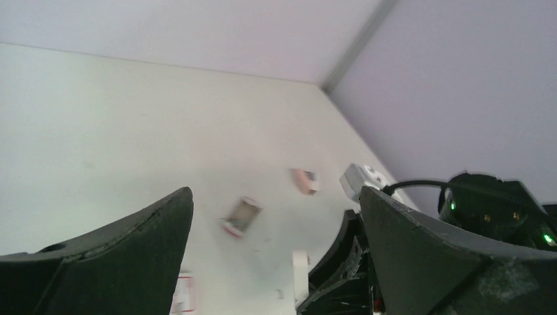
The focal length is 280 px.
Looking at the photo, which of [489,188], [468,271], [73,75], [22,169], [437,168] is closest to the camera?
[468,271]

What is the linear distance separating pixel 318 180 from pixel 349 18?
54.4 cm

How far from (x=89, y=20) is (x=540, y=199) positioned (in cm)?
104.2

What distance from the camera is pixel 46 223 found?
349mm

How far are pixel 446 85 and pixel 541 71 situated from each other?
7.69 inches

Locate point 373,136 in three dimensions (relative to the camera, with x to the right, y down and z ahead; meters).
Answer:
(0.312, -0.080, 0.956)

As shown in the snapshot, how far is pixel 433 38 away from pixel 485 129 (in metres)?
0.291

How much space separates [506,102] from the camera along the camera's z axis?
685 millimetres

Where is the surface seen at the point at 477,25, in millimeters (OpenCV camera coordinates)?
(502, -343, 713)

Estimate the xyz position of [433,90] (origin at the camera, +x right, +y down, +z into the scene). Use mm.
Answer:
(436, -200, 806)

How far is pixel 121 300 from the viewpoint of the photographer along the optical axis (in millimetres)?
81

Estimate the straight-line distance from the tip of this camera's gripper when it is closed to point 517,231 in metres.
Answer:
0.209

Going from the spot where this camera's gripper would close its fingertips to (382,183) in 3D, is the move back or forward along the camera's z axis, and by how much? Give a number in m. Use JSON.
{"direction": "forward", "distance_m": 0.115}

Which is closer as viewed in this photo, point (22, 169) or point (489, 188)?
point (489, 188)

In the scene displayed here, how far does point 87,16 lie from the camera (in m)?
0.527

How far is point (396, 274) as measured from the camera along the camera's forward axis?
0.106 meters

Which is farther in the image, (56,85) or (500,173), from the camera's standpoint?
(500,173)

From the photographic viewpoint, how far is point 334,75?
3.379ft

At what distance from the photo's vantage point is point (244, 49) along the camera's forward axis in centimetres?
75.9

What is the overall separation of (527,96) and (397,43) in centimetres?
37.2

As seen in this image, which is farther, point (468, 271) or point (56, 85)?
point (56, 85)

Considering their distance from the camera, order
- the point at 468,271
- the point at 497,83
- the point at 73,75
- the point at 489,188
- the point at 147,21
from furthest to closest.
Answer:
the point at 497,83 → the point at 147,21 → the point at 73,75 → the point at 489,188 → the point at 468,271

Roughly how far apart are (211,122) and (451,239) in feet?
1.911

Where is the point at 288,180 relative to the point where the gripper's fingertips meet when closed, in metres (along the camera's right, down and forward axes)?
(0.017, 0.028, 0.460)

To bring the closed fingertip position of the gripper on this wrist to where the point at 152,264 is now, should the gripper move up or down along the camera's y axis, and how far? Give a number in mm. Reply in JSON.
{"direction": "down", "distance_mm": 20}

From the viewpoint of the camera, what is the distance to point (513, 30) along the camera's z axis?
0.664 meters

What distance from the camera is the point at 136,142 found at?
0.490 m
